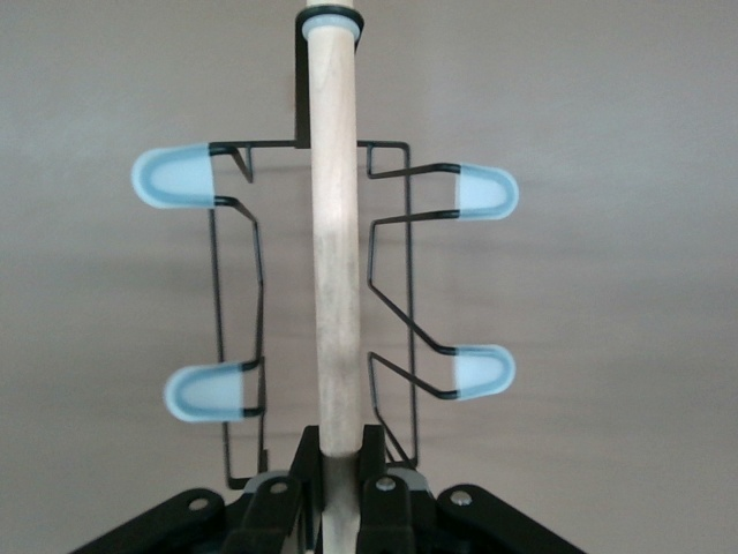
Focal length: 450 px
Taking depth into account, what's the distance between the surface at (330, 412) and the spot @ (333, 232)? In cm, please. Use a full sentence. The Euclidean distance from the surface at (330, 412) to the spot @ (333, 232) measures 6 cm.
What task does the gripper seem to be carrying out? It seems to be using a wooden rod to hold or move a black wire rack.
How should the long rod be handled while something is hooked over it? Keep a firm grip and move it slowly and steadily so that nothing slides off.
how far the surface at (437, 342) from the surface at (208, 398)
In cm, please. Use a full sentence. The surface at (437, 342) and the surface at (208, 398) sit about 28 cm from each other.
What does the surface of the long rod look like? It is pale wood with faint grain and some slightly darker smudges.
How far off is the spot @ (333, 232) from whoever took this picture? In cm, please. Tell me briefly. The spot @ (333, 232) sits 13 cm from the camera.
